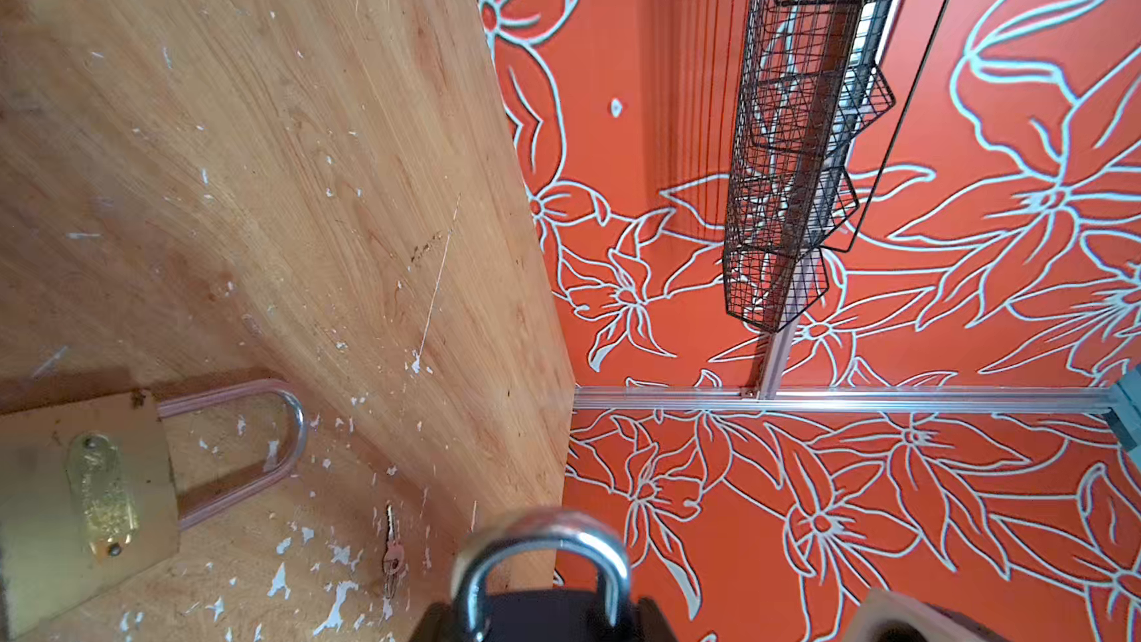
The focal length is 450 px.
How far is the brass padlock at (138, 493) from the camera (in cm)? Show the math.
Physical size ≈ 5.6 cm
Opposite edges: (90, 400), (171, 556)
Apparent size = √((171 - 90)² + (556 - 400)²) = 176 px
Distance from the camera = focal length × physical size / apparent size = 450 × 5.6 / 176 = 14.3 cm
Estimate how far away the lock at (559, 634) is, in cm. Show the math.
Physical size ≈ 3.3 cm
Opposite edges: (456, 634), (634, 634)
Apparent size = 634 - 456 = 178 px
Distance from the camera = focal length × physical size / apparent size = 450 × 3.3 / 178 = 8.3 cm
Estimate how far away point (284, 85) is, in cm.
22.5
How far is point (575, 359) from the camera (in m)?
0.944
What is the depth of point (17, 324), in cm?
13.1
